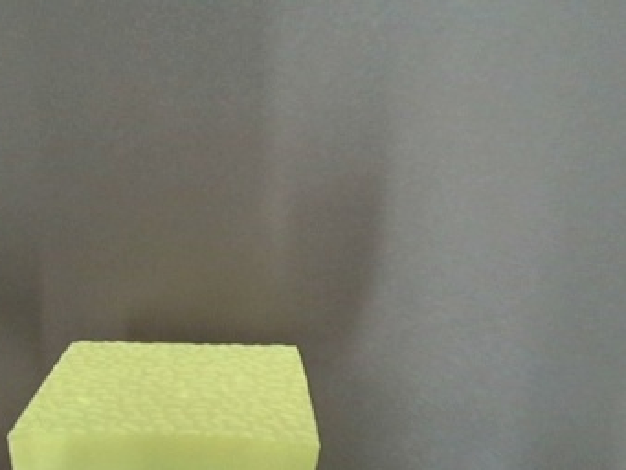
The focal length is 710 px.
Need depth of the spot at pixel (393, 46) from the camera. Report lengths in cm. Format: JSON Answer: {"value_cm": 18.7}
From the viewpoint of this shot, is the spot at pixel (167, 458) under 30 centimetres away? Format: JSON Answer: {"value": true}
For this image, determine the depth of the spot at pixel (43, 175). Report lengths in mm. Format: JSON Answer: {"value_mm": 185}
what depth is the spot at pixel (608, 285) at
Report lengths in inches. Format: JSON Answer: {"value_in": 7.9}
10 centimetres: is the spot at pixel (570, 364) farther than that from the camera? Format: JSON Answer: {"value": true}
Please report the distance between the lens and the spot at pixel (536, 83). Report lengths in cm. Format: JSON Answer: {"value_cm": 19.1}
